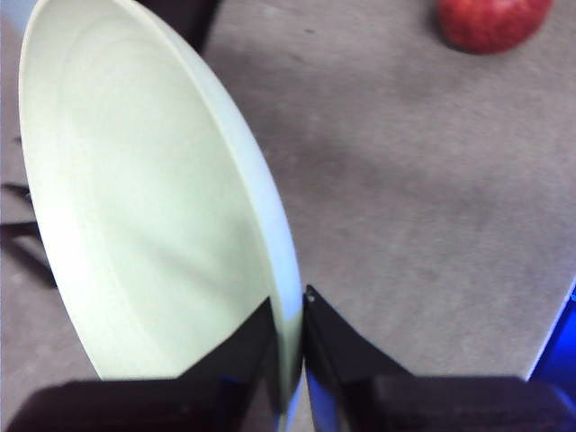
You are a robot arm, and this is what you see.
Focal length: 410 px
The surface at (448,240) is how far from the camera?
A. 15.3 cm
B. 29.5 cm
B.
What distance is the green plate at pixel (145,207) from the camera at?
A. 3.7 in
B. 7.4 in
B.
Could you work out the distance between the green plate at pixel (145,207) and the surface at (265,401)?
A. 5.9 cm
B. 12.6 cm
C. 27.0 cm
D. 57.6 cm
B.
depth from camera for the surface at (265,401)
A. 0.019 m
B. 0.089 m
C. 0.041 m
B.
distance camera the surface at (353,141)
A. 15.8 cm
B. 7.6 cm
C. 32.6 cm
C.
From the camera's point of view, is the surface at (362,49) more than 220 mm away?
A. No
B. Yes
B.
